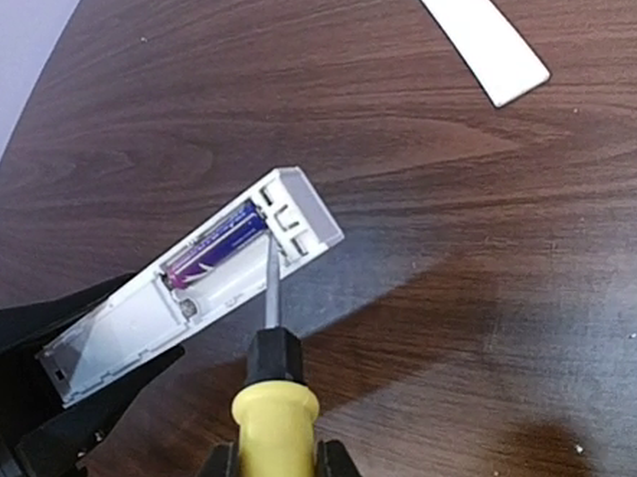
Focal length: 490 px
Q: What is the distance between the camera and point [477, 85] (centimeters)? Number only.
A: 21.2
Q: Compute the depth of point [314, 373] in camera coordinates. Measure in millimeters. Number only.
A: 207
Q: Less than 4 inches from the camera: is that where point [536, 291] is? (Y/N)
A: N.
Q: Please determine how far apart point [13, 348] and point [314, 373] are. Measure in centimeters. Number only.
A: 12.8
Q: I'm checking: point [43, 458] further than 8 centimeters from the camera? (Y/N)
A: Y.
